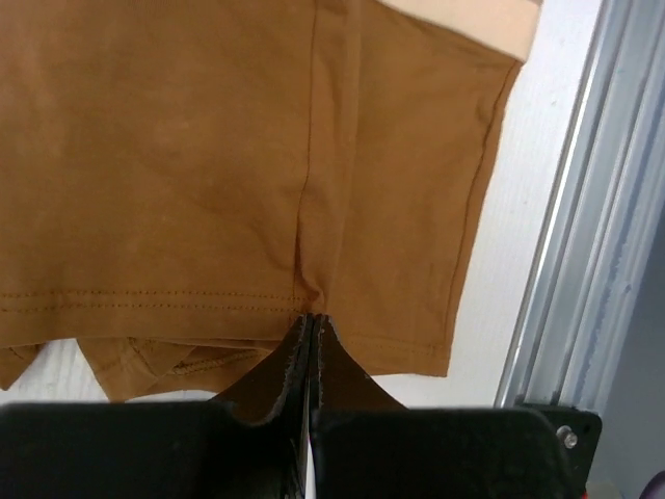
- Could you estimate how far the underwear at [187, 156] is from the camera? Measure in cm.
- ~15.8 centimeters
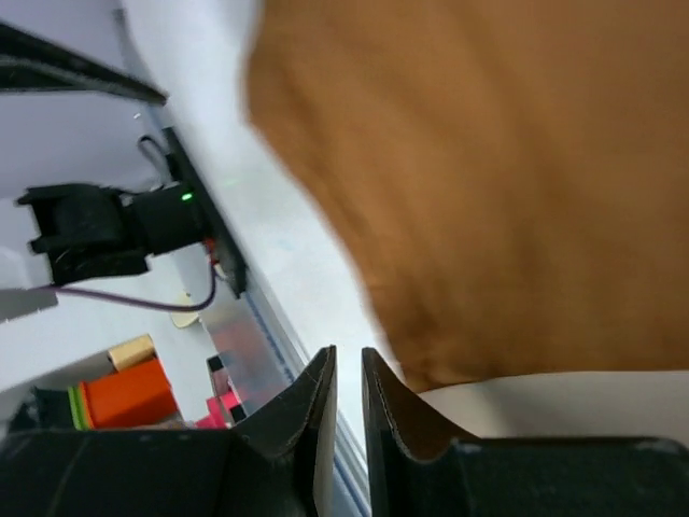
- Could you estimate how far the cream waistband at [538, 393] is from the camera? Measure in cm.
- ~12.9 centimeters
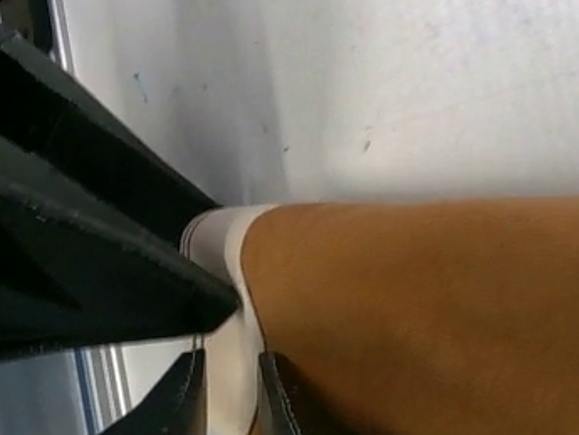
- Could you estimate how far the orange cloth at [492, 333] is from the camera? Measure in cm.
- ~9.7 centimeters
